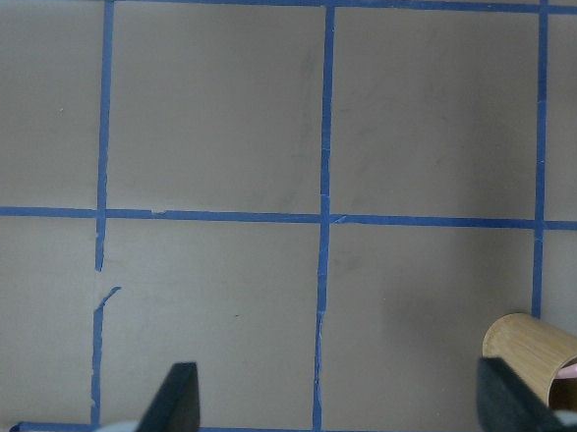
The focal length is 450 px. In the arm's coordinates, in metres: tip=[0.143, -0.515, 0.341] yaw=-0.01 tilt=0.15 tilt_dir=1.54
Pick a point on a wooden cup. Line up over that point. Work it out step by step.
Wooden cup: at (536, 349)
Spot straight below the gripper: (312, 273)
Gap right in the picture ≈ 0.201 m
Gap up in the picture ≈ -0.064 m
Picture right, in the arm's axes = (cos(yaw), sin(yaw)) = (cos(-0.01), sin(-0.01)) = (1.000, -0.010)
Picture up, in the arm's axes = (-sin(yaw), cos(yaw)) = (0.010, 1.000)
Move = gap right × picture right + gap up × picture up = 0.201 × (1.000, -0.010) + (-0.064) × (0.010, 1.000) = (0.200, -0.066) m
Goal = tip + move = (0.143, -0.515) + (0.200, -0.066) = (0.343, -0.581) m
Length of the move = √(0.200² + (-0.066)²) = 0.211 m
Lined up already (within 0.02 m)? 0.211 ≥ 0.02, so no
